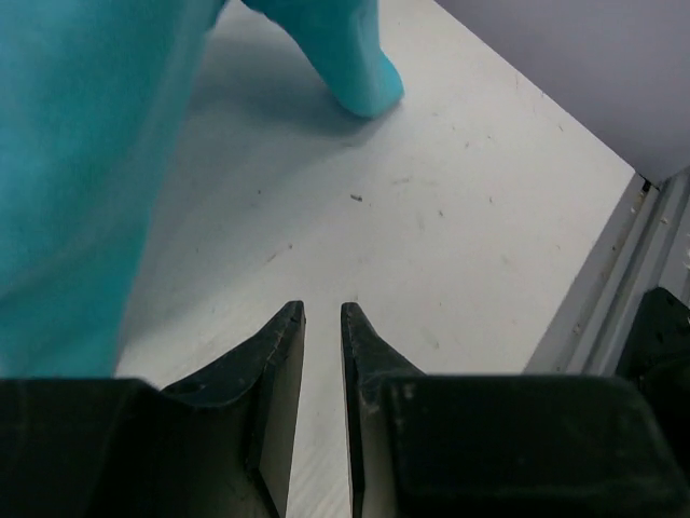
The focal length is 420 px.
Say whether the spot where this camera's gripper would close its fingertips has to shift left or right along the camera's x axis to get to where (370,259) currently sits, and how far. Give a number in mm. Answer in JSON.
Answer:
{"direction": "right", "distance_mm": 26}

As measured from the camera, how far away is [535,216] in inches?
13.09

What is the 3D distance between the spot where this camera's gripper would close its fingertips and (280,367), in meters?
0.06

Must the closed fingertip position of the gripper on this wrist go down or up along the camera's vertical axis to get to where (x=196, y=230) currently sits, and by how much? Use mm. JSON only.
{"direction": "up", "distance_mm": 35}

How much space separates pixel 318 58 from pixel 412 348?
0.601 ft

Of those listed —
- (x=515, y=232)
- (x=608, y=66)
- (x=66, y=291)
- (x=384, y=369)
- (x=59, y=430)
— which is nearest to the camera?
(x=59, y=430)

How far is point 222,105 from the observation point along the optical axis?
0.932ft

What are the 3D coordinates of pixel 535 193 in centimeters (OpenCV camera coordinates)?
(16.3, -5.7, 34.5)

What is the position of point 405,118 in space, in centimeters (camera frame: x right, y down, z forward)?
(5.5, -11.6, 33.7)

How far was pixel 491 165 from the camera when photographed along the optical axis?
13.54 inches

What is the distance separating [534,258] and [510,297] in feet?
0.15

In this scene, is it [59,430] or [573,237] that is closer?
[59,430]

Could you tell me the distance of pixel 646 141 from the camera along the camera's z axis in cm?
44.1

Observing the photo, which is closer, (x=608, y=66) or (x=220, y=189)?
(x=220, y=189)

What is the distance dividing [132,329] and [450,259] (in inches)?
7.71

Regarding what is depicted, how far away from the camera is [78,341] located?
0.589ft

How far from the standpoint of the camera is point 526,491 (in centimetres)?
2.9

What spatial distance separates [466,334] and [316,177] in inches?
5.45

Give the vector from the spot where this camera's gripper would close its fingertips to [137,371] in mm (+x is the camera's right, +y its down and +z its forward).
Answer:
(-87, 34, 45)

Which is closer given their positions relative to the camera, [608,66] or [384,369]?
[384,369]

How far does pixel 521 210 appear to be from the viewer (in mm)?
331

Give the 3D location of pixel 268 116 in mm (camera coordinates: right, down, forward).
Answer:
(-47, -102, 293)

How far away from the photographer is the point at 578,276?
0.32m

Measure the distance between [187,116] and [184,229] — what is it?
8.4 centimetres

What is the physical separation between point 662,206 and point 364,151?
0.31 m

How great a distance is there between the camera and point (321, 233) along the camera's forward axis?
0.859 ft

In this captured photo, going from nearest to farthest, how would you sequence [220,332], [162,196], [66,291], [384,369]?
[384,369], [66,291], [220,332], [162,196]
